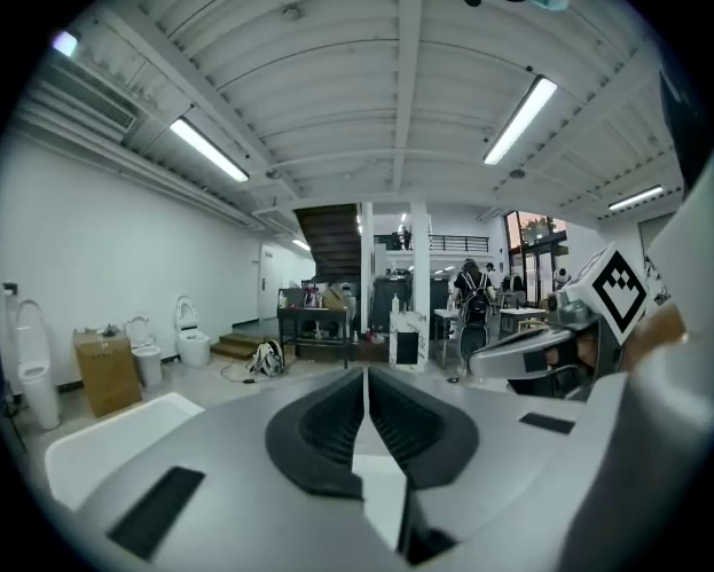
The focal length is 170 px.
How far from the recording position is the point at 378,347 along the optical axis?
246.2 cm

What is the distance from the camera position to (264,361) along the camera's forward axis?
1892 mm

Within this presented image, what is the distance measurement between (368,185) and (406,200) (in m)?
0.661

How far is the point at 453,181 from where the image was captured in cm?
228.0

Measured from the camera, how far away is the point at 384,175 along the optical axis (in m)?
2.340

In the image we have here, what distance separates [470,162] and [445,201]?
817 mm

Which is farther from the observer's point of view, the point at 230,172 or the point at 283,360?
the point at 283,360

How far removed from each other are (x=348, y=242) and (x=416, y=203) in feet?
5.584

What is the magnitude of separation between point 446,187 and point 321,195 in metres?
2.101

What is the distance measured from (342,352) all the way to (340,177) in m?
2.705

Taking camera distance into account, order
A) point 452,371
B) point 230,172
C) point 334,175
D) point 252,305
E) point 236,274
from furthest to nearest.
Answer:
point 252,305 → point 236,274 → point 334,175 → point 452,371 → point 230,172

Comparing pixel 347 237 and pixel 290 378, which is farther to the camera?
pixel 347 237

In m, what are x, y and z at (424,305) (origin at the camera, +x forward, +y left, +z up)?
(2.406, -0.986, -0.286)

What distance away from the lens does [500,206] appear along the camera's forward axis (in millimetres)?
2364

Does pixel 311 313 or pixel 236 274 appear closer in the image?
pixel 311 313

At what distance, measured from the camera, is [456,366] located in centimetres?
210.3

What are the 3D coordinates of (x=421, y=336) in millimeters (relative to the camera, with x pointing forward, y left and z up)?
(1993, -784, -622)

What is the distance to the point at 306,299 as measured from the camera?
2.799m

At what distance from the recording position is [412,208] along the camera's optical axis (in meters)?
2.511

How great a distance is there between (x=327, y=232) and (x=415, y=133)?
2.514 m

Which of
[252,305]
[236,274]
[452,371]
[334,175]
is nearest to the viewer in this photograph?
[452,371]

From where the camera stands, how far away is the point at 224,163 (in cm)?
138.7

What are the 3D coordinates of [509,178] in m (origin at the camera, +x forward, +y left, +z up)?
(1.864, -2.348, 1.679)
